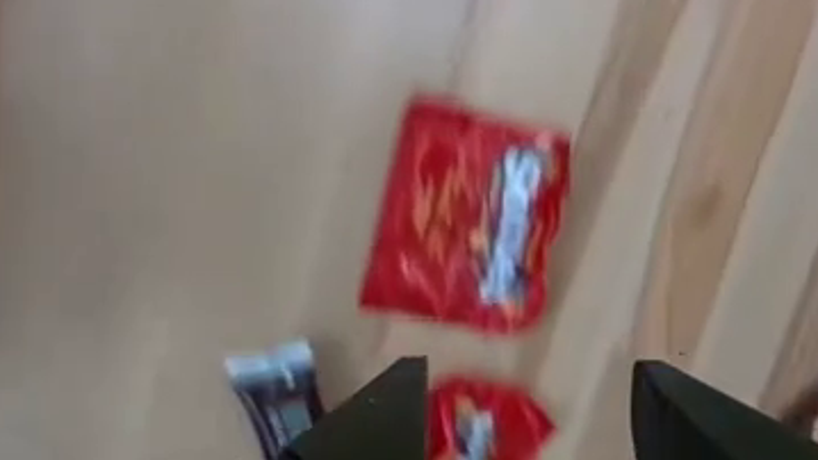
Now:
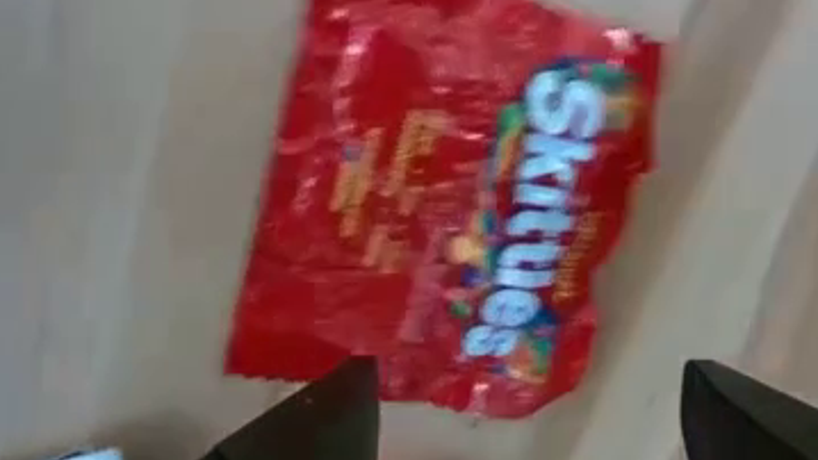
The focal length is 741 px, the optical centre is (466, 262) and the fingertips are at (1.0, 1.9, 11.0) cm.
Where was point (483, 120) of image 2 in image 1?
[483, 177]
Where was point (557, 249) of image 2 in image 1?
[524, 239]
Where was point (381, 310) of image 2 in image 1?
[437, 275]
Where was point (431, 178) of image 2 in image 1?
[460, 206]
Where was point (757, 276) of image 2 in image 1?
[640, 253]
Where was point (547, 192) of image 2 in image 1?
[517, 210]
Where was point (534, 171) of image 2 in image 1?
[509, 201]
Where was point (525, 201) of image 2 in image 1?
[506, 215]
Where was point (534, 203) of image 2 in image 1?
[511, 216]
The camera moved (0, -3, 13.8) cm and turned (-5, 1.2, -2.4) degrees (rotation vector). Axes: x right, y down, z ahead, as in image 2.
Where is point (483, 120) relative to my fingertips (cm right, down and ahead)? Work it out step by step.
Match in image 1: (483, 177)
Lens distortion: small, but the parallax is too slight for a reliable depth
Estimated depth ~ 13.2 cm
Right of the camera = (x - centre x) * depth / focal length = (483 - 466) * 13.2 / 741 = 0.3 cm
Down from the camera = (y - centre y) * depth / focal length = (120 - 262) * 13.2 / 741 = -2.5 cm
Offset = (right, down, depth) - fingertips = (0.3, -2.5, 13.2) - (1.0, 1.9, 11.0) = (-0.7, -4.4, 2.2) cm
Between the fingers? no
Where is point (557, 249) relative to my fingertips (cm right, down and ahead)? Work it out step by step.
Match in image 1: (524, 239)
Lens distortion: small
Without the rotation = (524, 239) rotated by (5, -1.2, 2.4) degrees = (511, 176)
Parallax in y = 176 - 249 = -73 px
Pixels from centre = 176 - 262 = -86 px
Depth = (focal length * move down - pixels from centre * move ahead) / parallax = (741 * (-3) - (-86) * 13.8) / (-73) = (-2223 - (-1186.8)) / (-73) = -1036.2 / (-73) = 14.2 cm
Right of the camera = (x - centre x) * depth / focal length = (557 - 466) * 14.2 / 741 = 1.7 cm
Down from the camera = (y - centre y) * depth / focal length = (249 - 262) * 14.2 / 741 = -0.2 cm
Offset = (right, down, depth) - fingertips = (1.7, -0.2, 14.2) - (1.0, 1.9, 11.0) = (0.7, -2.1, 3.2) cm
Between the fingers? no
